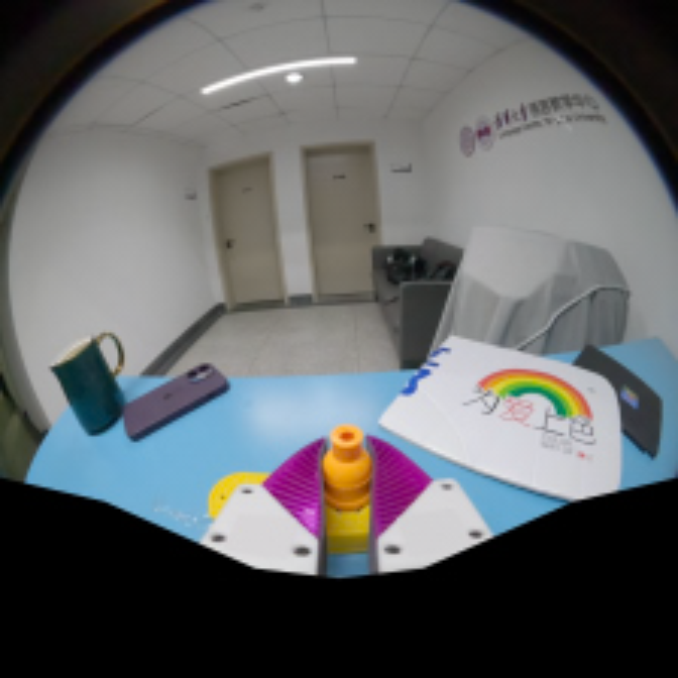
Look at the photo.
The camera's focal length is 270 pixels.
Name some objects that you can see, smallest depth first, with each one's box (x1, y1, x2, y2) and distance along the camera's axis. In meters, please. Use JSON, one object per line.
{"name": "yellow plastic object", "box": [324, 424, 372, 512], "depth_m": 0.127}
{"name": "yellow plastic object", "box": [327, 505, 369, 554], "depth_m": 0.128}
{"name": "yellow plastic object", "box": [209, 472, 266, 518], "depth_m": 0.145}
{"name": "white rainbow box", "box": [378, 336, 620, 499], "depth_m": 0.199}
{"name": "purple smartphone", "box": [124, 363, 230, 439], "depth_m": 0.322}
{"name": "gray sofa", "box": [372, 239, 463, 369], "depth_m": 1.502}
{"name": "black bag", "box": [427, 260, 457, 281], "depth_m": 1.857}
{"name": "black bag", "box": [387, 248, 427, 285], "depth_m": 2.362}

